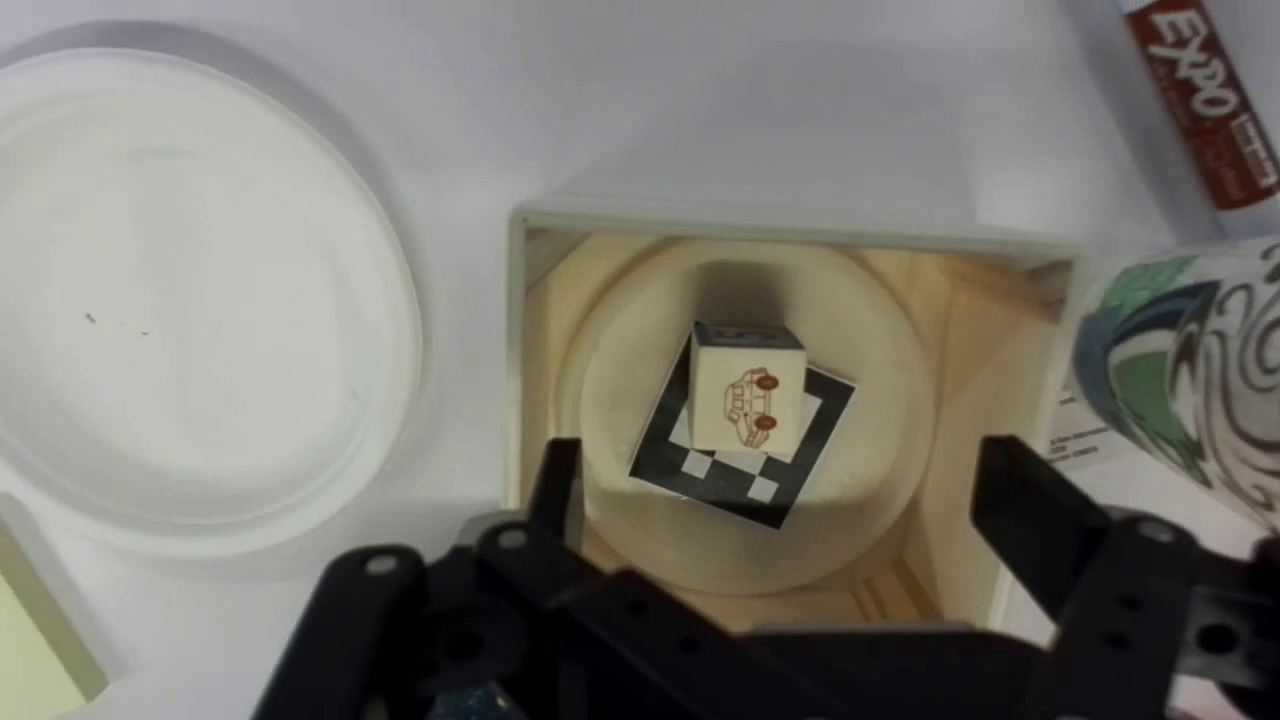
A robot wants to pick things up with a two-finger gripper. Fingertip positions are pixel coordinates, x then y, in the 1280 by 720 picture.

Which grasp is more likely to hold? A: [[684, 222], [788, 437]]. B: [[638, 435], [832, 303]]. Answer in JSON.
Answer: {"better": "B", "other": "blocked"}

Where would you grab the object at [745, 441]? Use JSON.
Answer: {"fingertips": [[653, 373], [817, 375]]}

